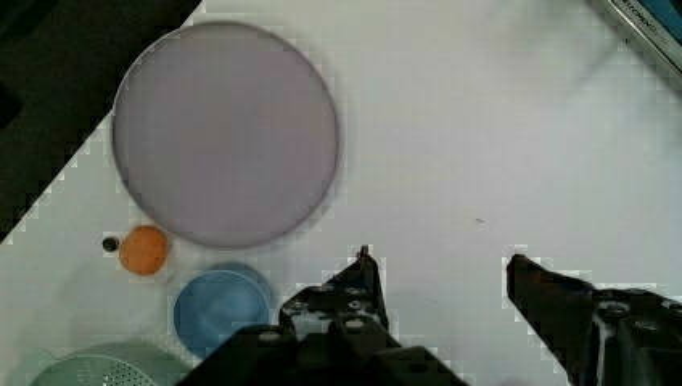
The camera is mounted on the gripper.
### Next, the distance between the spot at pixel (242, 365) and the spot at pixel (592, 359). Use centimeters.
9 cm.

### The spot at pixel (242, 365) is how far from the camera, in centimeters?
9 cm.

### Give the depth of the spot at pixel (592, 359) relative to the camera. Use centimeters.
12 cm.

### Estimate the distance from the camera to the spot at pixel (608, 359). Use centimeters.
12 cm.

